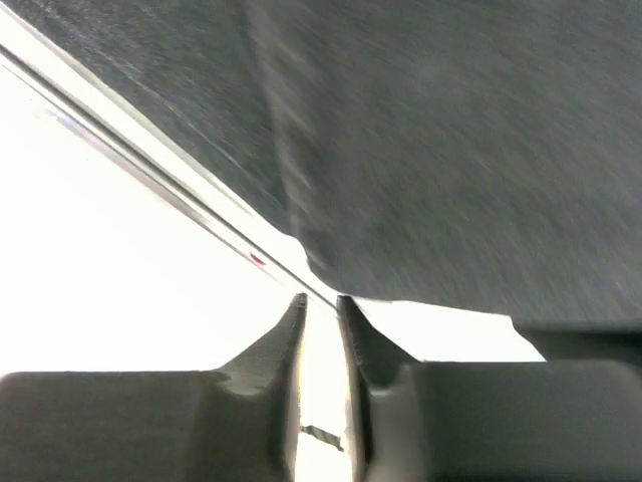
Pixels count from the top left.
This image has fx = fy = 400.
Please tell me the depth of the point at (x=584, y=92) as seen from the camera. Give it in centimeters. 14.1 centimetres
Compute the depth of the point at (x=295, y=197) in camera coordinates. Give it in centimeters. 16.6 centimetres
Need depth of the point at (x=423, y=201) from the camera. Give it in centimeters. 16.9 centimetres
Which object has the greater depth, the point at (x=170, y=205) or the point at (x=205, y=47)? The point at (x=170, y=205)
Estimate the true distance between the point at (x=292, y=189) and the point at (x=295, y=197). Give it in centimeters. 0.4 centimetres
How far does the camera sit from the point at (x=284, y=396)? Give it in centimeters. 6.7 centimetres
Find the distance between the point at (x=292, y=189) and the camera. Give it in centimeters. 16.3 centimetres
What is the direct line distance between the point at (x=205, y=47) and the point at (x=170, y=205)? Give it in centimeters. 6.7 centimetres
